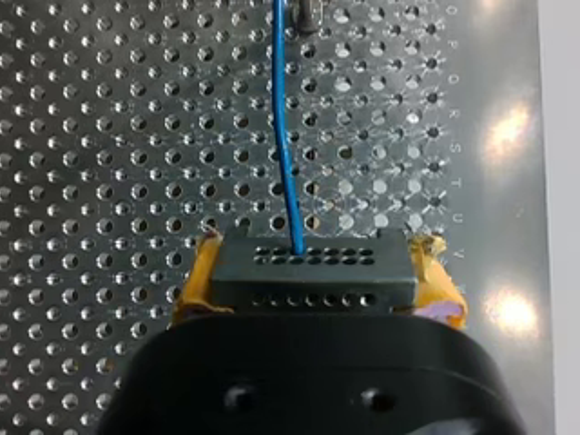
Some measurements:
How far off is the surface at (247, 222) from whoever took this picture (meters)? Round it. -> 0.32 m
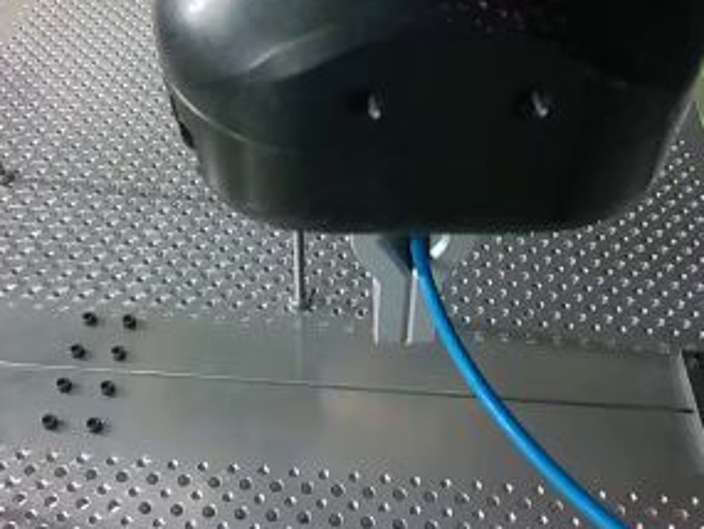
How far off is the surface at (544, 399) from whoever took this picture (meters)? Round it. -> 0.54 m
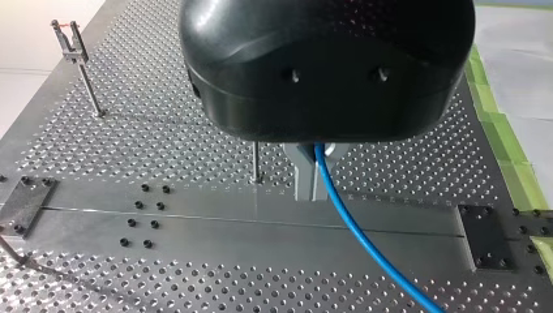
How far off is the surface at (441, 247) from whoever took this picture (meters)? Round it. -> 0.52 m
